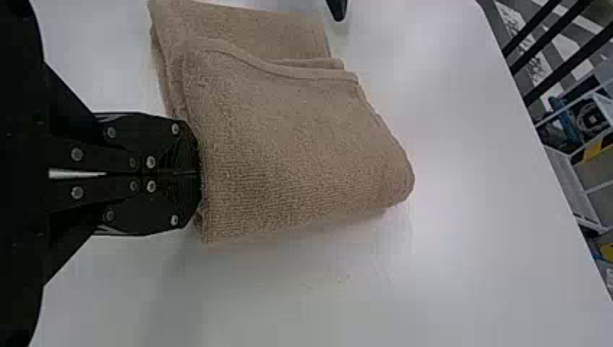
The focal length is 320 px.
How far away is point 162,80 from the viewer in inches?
10.35

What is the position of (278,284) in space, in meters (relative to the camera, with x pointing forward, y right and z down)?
(0.207, -0.022, 0.074)

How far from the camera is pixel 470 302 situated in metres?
0.251

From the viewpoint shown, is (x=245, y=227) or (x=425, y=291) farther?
(x=425, y=291)

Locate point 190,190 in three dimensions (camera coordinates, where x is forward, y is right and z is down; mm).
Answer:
(177, -68, 10)

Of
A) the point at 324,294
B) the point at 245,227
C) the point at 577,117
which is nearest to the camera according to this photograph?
the point at 245,227

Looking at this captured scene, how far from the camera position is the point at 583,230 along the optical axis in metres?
1.767

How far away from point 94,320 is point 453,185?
31.4 centimetres

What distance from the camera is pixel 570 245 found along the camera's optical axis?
1.098ft

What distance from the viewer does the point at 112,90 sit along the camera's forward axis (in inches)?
9.72

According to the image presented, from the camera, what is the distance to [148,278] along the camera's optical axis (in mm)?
184

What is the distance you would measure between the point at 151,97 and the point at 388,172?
0.203 meters

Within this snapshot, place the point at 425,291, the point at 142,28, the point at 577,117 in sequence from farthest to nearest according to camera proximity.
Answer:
the point at 577,117
the point at 142,28
the point at 425,291

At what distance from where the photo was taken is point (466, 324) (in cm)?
23.9

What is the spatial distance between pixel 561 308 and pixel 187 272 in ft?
1.051

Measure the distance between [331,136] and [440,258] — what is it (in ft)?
0.457

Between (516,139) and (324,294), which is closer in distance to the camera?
(324,294)

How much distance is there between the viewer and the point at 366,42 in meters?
0.432

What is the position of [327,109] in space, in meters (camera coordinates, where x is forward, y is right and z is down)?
(0.266, 0.014, -0.053)

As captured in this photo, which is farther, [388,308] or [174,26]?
[174,26]

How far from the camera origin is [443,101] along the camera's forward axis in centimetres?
41.4

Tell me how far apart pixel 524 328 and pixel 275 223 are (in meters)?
0.226

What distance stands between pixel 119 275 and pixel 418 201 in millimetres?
243
